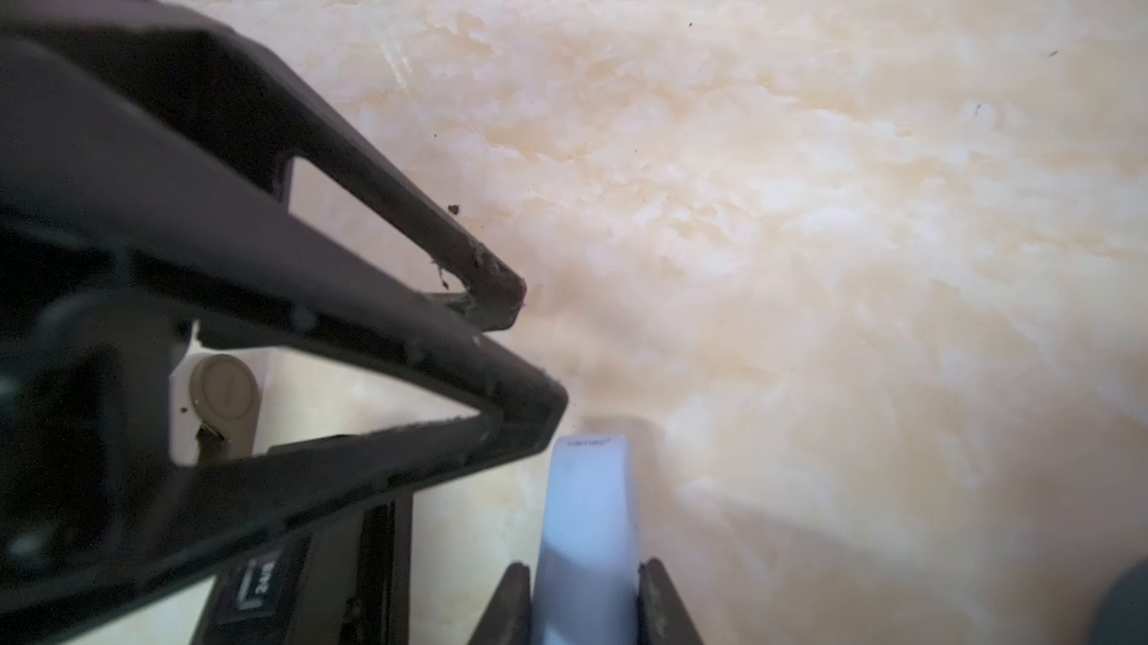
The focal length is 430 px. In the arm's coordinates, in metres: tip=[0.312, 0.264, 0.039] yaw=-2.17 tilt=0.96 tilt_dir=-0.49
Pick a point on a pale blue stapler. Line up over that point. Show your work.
Pale blue stapler: pixel (589, 489)
Going straight down, the gripper lands at: (577, 586)
Error right in the picture ≈ 0.002 m
Error up in the picture ≈ 0.020 m
Picture right, in the arm's axes = (cos(yaw), sin(yaw)) = (cos(-2.17), sin(-2.17)) = (-0.564, -0.826)
Picture up, in the arm's axes = (-sin(yaw), cos(yaw)) = (0.826, -0.564)
Move = error right × picture right + error up × picture up = 0.002 × (-0.564, -0.826) + 0.020 × (0.826, -0.564) = (0.015, -0.013) m
New position = tip + move = (0.312, 0.264) + (0.015, -0.013) = (0.327, 0.251) m
Length of the move = √(0.015² + (-0.013)²) = 0.01985 m
Already lined up (within 0.02 m)? 0.01985 < 0.02, so yes
